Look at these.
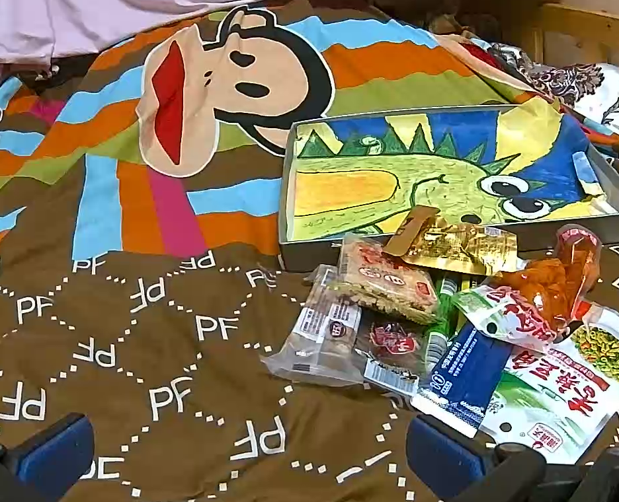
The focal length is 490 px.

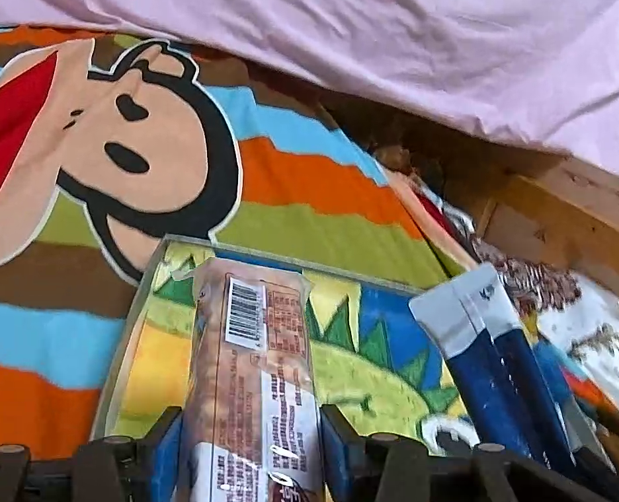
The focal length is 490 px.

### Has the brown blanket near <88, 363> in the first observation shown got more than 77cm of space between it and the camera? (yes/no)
No.

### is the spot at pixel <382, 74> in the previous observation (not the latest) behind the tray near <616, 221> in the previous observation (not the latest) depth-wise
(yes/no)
Yes.

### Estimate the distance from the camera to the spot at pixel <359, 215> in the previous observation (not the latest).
About 50.7cm.

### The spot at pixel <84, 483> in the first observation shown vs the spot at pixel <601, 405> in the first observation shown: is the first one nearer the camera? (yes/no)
Yes.

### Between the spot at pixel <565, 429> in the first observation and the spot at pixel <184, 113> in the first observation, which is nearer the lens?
The spot at pixel <565, 429> in the first observation.

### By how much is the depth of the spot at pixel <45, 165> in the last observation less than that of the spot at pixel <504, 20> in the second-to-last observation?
55.8cm.

